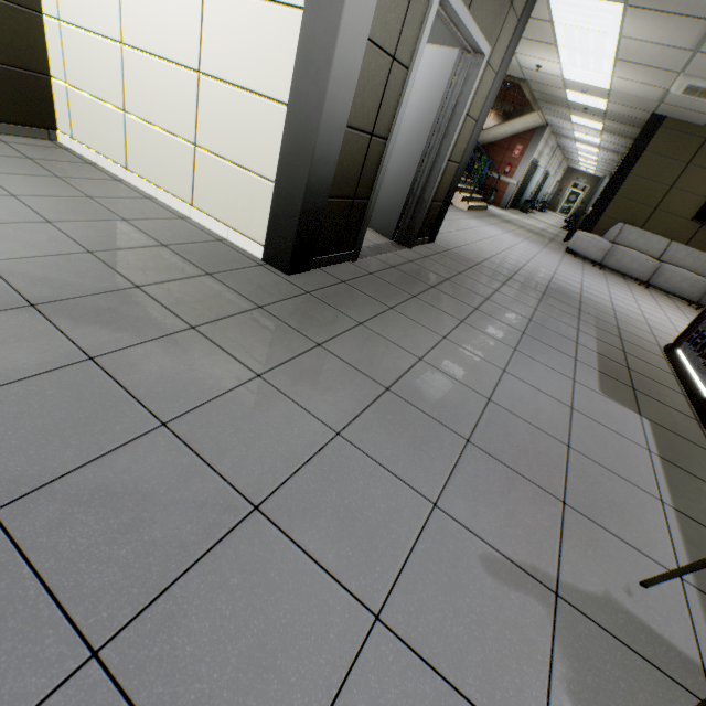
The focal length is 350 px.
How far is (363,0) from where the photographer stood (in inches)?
81.4

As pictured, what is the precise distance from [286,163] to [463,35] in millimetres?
2348

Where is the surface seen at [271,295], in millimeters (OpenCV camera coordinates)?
(-575, -410, 2502)

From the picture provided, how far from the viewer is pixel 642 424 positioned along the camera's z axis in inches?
101

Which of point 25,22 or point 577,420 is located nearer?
point 577,420

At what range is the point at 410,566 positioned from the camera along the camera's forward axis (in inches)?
47.1

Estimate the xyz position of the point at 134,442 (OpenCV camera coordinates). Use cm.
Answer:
(-78, 32, 126)

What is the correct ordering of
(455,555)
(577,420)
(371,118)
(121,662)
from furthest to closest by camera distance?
(371,118) > (577,420) > (455,555) > (121,662)

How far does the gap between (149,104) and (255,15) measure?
137 centimetres

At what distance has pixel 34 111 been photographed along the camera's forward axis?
3736 millimetres

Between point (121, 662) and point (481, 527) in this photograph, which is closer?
point (121, 662)

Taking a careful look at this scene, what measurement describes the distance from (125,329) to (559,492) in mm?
2275

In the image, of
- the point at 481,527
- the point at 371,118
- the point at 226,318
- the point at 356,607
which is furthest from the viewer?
the point at 371,118

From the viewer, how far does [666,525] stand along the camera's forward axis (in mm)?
1750

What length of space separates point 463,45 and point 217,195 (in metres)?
2.87

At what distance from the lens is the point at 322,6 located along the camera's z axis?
6.72ft

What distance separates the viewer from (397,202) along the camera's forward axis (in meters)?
4.59

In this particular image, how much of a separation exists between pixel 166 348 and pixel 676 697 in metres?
2.30

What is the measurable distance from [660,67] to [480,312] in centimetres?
598

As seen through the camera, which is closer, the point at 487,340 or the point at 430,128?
the point at 487,340

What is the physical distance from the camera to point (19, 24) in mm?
3354

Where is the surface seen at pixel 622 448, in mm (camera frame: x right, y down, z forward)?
(1695, 600, 2219)

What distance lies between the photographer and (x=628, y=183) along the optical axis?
338 inches
